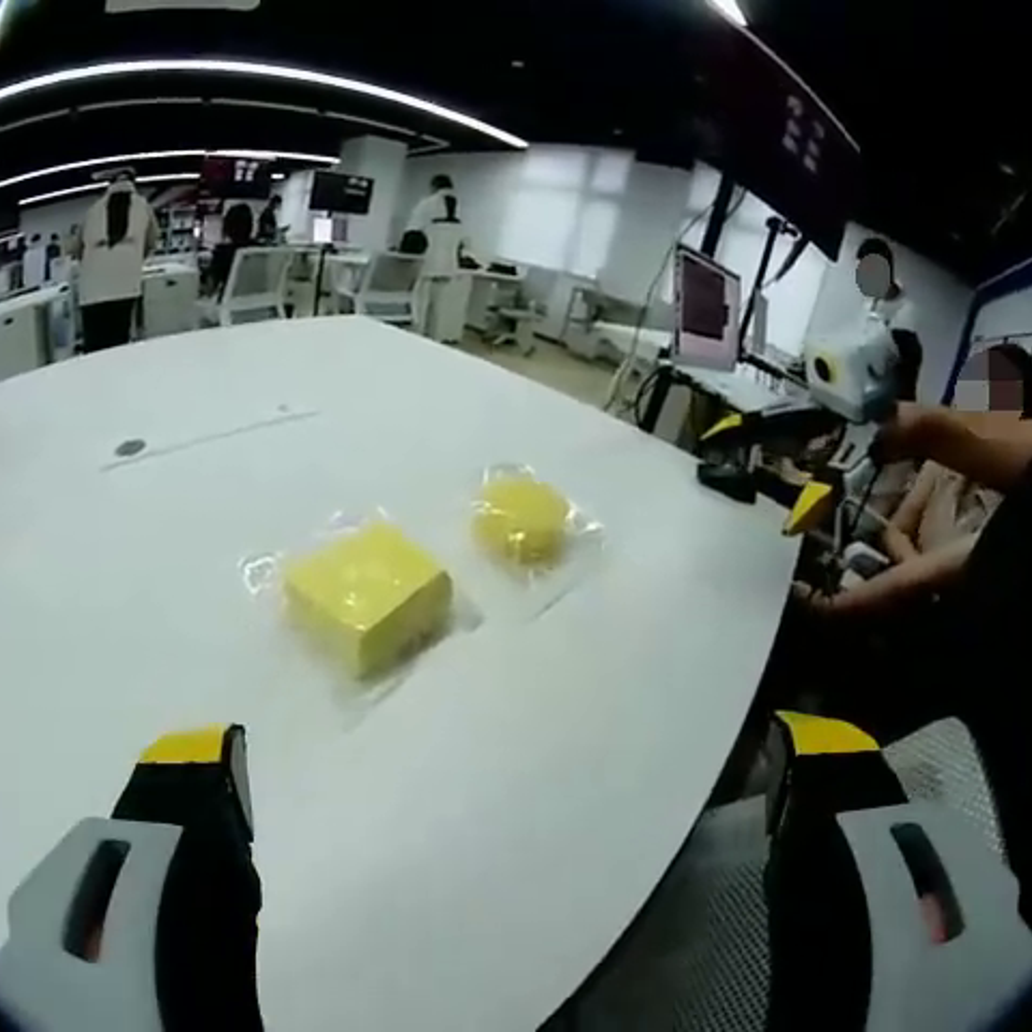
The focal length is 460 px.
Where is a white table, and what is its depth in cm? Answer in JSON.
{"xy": [136, 624], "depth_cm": 22.7}
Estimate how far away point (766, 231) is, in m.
3.476
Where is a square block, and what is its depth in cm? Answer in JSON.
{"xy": [368, 592], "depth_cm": 26.4}
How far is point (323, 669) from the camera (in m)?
0.252
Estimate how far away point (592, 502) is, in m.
0.504
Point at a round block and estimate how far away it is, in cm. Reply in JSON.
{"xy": [523, 519], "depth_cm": 37.3}
